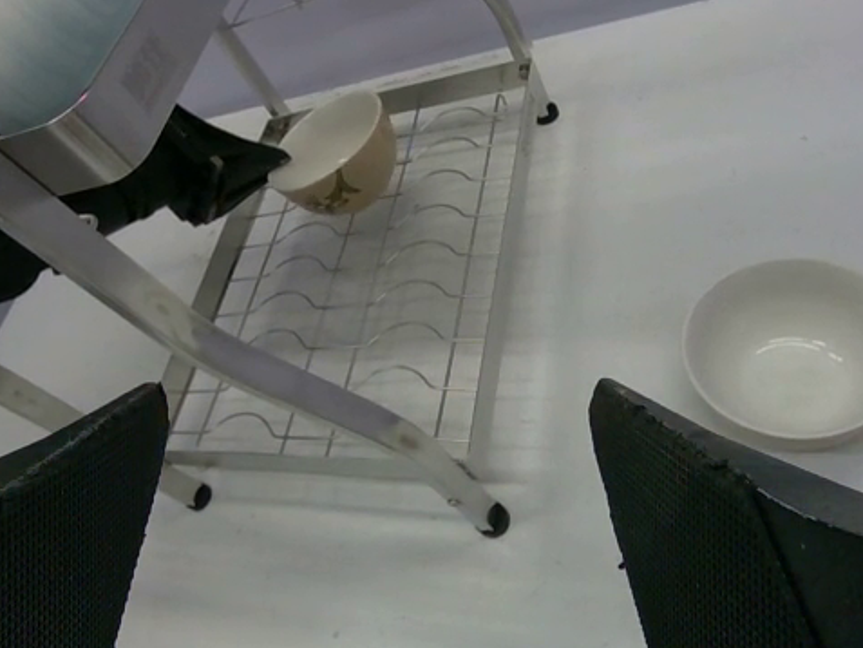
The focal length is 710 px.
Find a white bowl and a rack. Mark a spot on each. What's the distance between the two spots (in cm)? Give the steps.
White bowl: pixel (798, 346), depth ≈ 44.4 cm
Rack: pixel (2, 183), depth ≈ 24.4 cm
Difference across the image ≈ 39.9 cm
Depth difference = 44.4 - 24.4 = 20.0 cm
Distance = √(difference across the image² + depth difference²) = √(39.9² + 20.0²) = 44.6 cm
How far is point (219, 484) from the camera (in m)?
0.596
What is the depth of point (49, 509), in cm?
9.6
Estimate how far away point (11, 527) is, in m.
0.086
